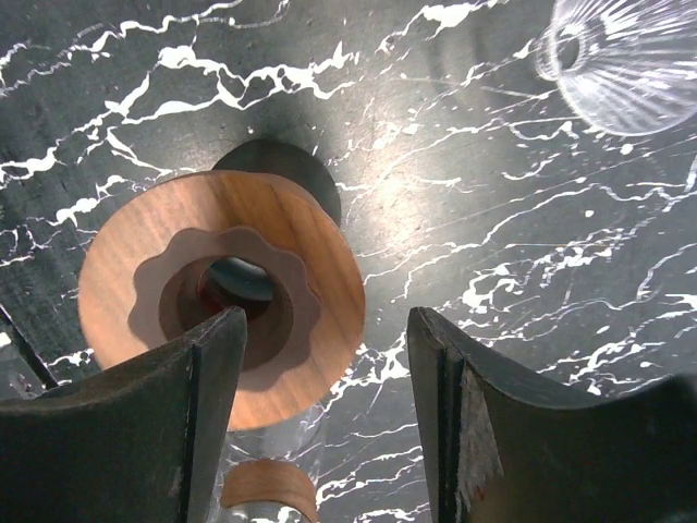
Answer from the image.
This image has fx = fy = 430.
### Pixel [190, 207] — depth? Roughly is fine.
~0.14 m

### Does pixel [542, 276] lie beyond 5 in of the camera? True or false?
True

